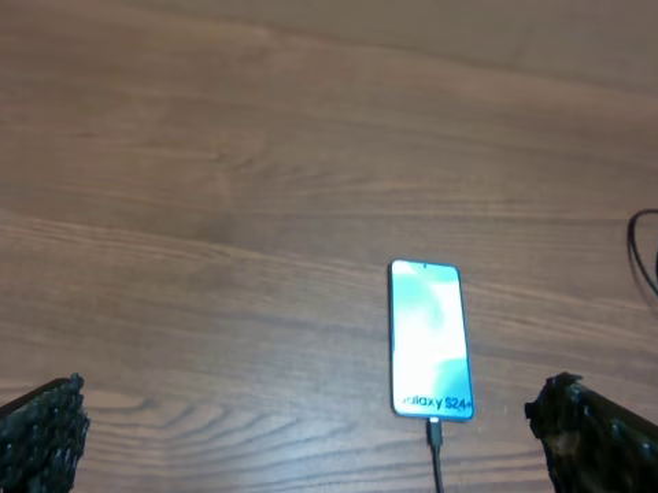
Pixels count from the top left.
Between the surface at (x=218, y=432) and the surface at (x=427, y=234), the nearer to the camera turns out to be the surface at (x=218, y=432).
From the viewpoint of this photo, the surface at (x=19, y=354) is 375 mm away.
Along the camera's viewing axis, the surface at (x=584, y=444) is 79 mm out.
